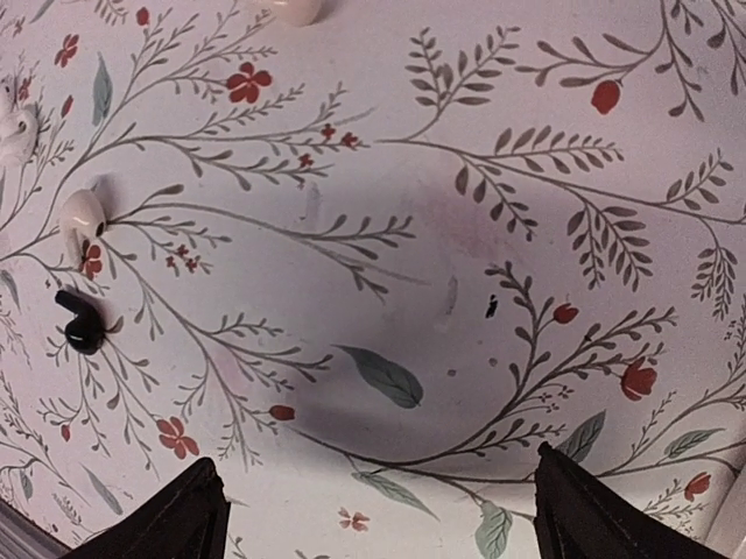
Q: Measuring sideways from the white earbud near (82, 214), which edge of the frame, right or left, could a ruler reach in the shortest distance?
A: left
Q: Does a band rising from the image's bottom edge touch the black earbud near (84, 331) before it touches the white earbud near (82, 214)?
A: yes
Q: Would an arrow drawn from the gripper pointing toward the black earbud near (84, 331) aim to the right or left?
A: left
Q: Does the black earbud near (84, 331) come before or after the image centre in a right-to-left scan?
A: after
